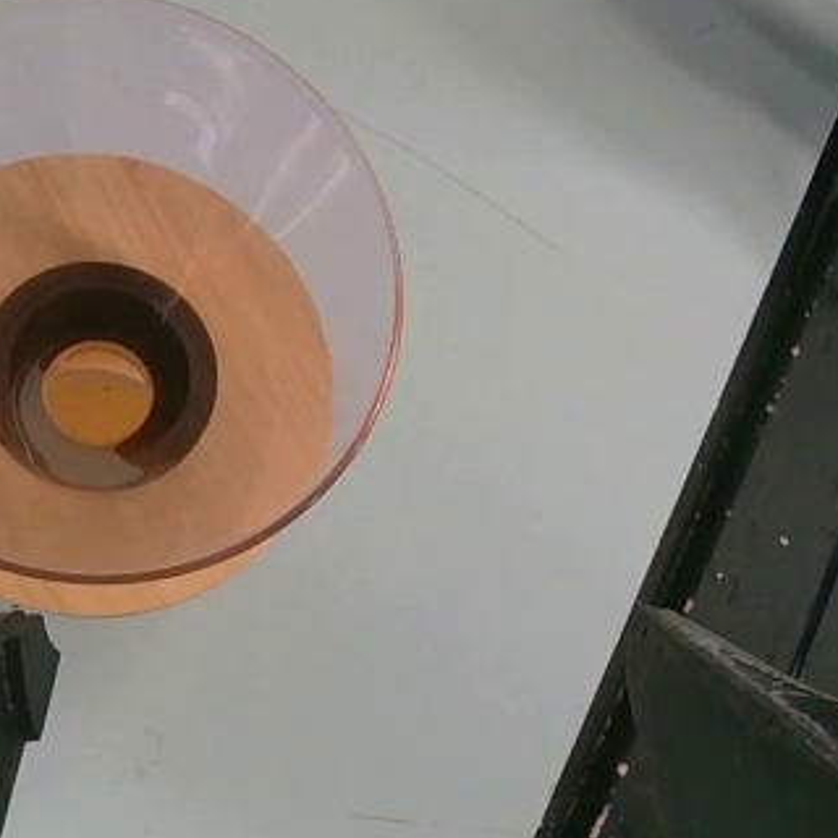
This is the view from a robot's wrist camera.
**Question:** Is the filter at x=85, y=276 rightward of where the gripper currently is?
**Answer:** No.

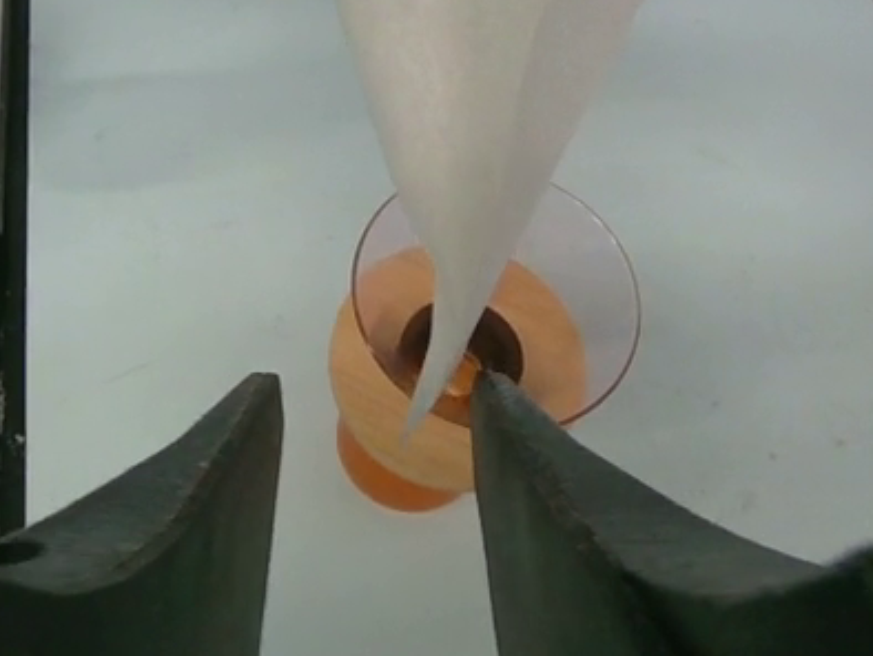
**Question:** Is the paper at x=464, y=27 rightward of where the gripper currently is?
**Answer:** Yes.

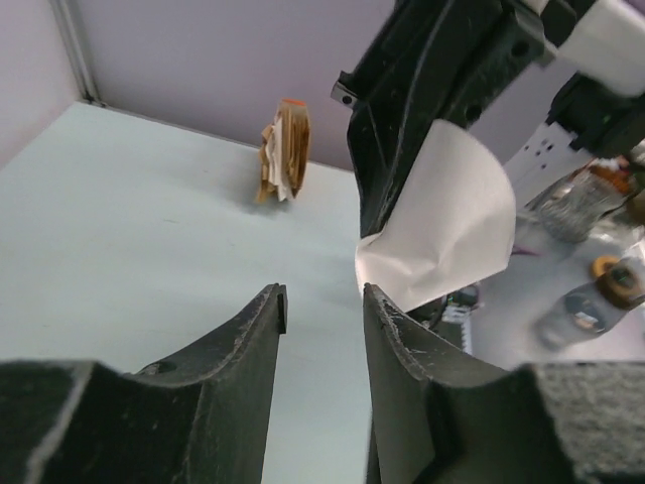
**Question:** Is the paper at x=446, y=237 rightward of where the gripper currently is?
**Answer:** Yes.

